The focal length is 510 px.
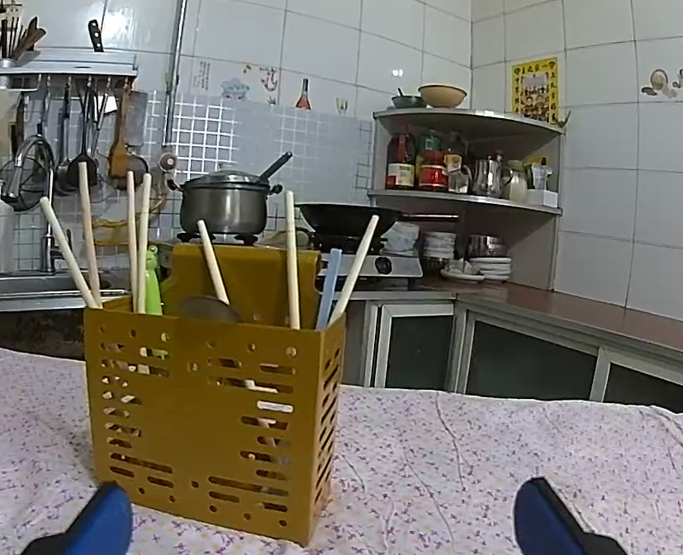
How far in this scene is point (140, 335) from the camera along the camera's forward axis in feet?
0.903

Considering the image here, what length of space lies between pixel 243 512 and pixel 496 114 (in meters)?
1.753

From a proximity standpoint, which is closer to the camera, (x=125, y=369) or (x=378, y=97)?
(x=125, y=369)

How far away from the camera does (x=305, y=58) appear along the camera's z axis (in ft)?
5.890

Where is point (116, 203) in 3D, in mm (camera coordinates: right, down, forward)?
(-700, -247, 1482)

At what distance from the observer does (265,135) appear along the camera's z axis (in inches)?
69.06

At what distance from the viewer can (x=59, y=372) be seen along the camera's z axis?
1.677 ft

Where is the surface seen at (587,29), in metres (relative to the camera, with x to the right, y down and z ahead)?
(0.958, -0.997, 1.656)

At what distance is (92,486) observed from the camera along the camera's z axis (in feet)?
0.975

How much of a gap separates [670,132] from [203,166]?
1.585 m

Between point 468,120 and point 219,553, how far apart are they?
1833 millimetres

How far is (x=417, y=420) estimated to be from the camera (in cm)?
47.2

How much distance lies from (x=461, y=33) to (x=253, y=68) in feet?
3.517

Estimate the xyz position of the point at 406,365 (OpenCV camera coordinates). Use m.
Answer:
(0.192, 0.255, 1.467)

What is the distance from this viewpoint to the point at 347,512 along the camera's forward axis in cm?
30.6

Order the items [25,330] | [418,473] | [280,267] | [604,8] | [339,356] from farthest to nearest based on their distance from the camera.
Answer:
[604,8] > [25,330] > [418,473] > [280,267] > [339,356]

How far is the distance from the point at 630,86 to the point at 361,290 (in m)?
1.250

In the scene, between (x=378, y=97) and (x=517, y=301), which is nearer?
(x=517, y=301)

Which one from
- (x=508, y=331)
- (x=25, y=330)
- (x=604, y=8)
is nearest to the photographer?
(x=25, y=330)

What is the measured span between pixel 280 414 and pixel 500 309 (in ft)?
3.963

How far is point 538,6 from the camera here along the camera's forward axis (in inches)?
72.97

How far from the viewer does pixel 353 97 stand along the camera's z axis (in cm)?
192.1

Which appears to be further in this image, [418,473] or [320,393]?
[418,473]
